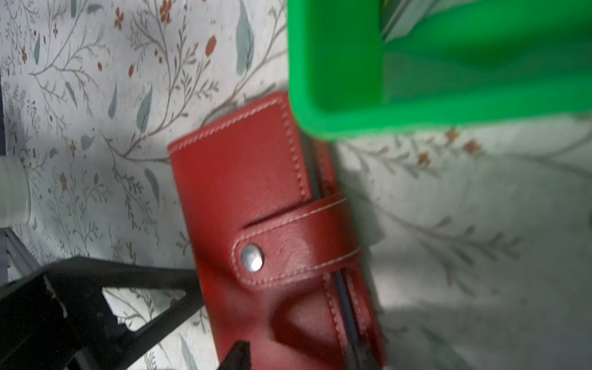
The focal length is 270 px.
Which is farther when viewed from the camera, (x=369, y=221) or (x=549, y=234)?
(x=369, y=221)

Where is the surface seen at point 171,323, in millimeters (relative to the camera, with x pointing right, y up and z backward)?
(-69, -71, -147)

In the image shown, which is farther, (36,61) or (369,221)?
(36,61)

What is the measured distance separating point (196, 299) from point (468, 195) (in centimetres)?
13.7

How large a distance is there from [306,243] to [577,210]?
0.071 meters

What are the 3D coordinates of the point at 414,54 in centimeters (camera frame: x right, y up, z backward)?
(3.6, 3.7, -8.4)

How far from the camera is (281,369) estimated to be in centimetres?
10.3

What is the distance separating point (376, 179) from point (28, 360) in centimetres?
16.7

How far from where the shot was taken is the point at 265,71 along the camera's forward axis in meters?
0.121

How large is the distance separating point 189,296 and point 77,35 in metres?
0.229

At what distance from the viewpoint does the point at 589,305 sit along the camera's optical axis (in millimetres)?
65

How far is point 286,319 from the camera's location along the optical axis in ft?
0.330

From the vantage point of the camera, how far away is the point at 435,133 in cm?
8.4

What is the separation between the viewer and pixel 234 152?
0.107m

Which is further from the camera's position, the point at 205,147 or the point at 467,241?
the point at 205,147

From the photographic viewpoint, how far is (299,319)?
0.098 metres

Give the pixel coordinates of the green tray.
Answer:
(336, 48)

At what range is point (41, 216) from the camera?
338 mm
